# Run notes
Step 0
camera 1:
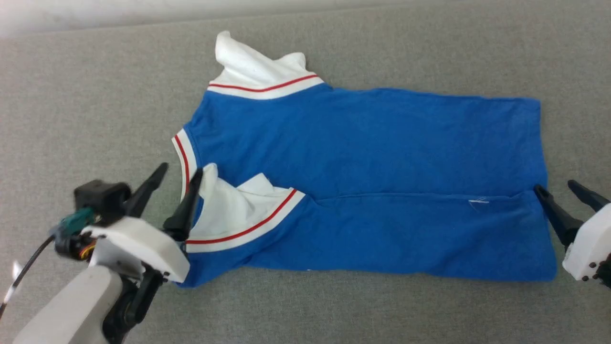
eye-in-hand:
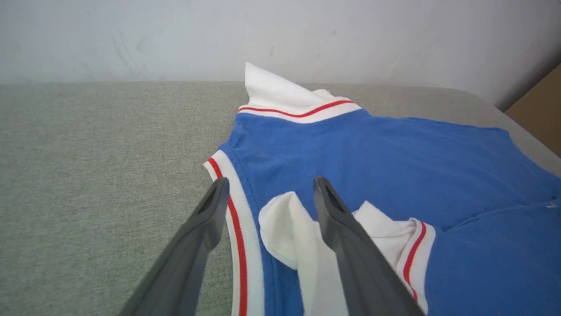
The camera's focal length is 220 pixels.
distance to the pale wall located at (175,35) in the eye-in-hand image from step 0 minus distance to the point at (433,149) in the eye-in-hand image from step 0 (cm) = 8.9
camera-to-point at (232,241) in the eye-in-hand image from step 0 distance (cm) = 15.1
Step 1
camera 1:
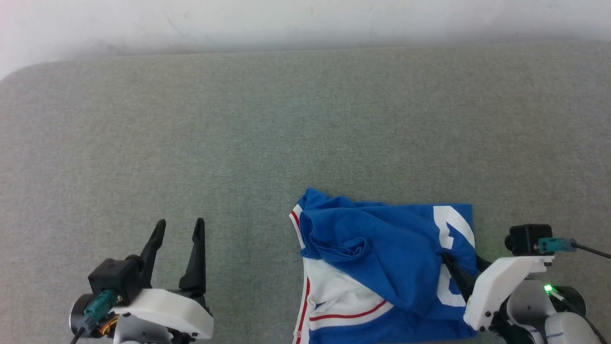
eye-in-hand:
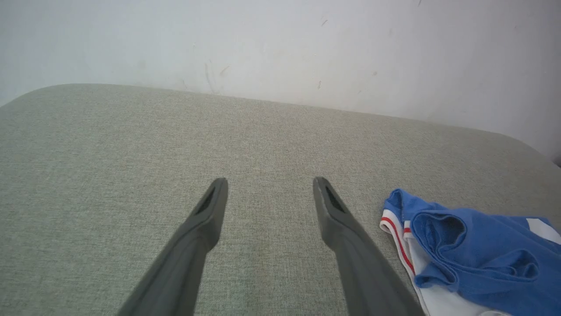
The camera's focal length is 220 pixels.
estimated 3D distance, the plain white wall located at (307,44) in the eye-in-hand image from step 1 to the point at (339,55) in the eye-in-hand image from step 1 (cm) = 8.1
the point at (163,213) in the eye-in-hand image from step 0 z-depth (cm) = 15.7
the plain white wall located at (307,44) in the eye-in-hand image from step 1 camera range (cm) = 46.7
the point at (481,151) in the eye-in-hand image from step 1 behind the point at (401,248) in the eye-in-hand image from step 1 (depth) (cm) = 17.6
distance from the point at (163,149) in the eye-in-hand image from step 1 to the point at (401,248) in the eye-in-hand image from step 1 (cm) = 26.7
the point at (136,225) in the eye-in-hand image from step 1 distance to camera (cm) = 17.9
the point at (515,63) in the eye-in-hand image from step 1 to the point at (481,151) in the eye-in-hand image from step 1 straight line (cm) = 35.1
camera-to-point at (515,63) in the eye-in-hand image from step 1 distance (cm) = 50.5
